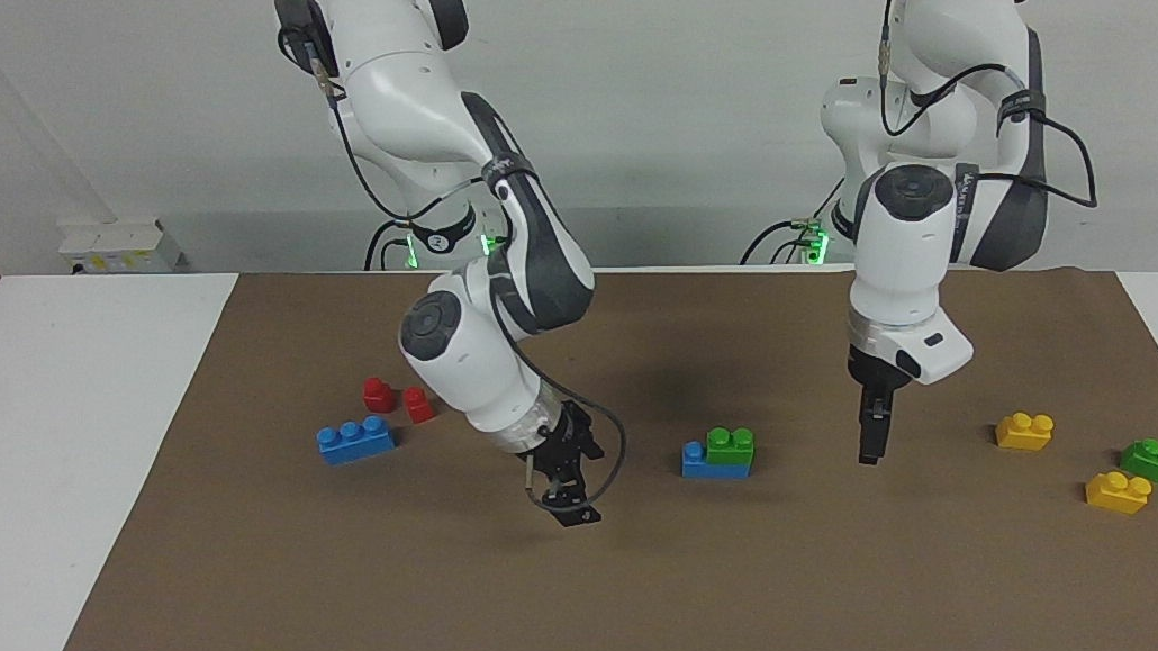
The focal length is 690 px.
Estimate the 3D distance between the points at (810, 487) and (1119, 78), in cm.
143.1
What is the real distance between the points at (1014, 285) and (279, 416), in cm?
125.3
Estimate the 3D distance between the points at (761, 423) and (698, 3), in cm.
98.3
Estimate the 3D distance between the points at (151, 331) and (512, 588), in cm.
77.8
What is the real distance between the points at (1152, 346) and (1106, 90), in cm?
88.6
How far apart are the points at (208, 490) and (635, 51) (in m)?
1.231
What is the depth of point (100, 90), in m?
1.564
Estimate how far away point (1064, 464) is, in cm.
102.5
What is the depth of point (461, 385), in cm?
64.5
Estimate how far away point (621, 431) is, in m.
1.047
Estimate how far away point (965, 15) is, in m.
0.705
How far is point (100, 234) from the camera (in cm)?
184.7
